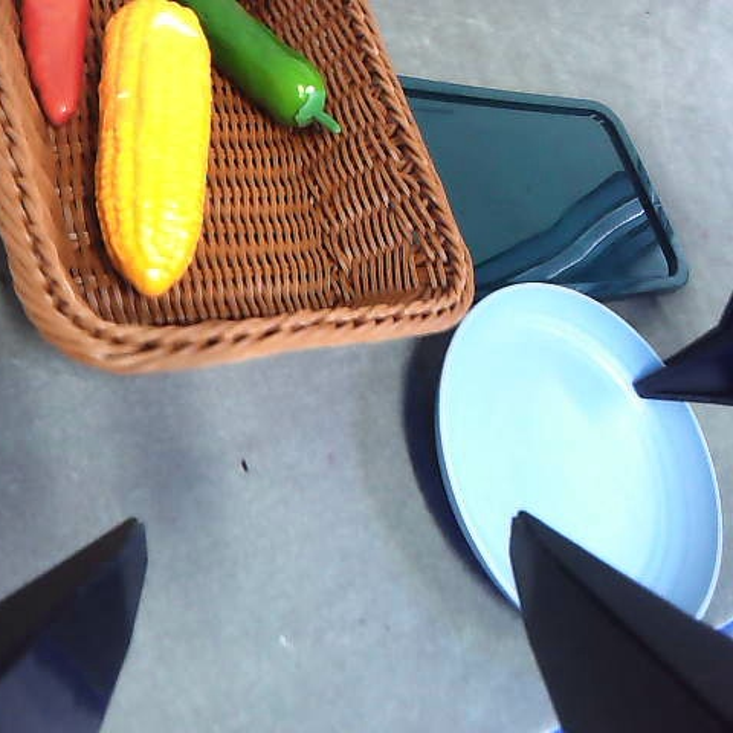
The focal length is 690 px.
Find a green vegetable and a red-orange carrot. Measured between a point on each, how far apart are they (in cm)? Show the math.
Green vegetable: at (261, 63), depth ≈ 34.3 cm
Red-orange carrot: at (54, 52), depth ≈ 29.4 cm
Gap in the image plane ≈ 8.4 cm
Depth gap = 34.3 - 29.4 = 4.9 cm
Straight-line distance = √(gap in the image plane² + depth gap²) = √(8.4² + 4.9²) = 9.7 cm
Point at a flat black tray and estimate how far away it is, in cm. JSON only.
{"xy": [548, 200], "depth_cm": 48.1}
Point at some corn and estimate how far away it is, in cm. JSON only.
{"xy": [153, 141], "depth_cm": 27.6}
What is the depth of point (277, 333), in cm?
26.1
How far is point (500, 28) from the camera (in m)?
0.542
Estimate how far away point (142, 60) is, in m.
0.286
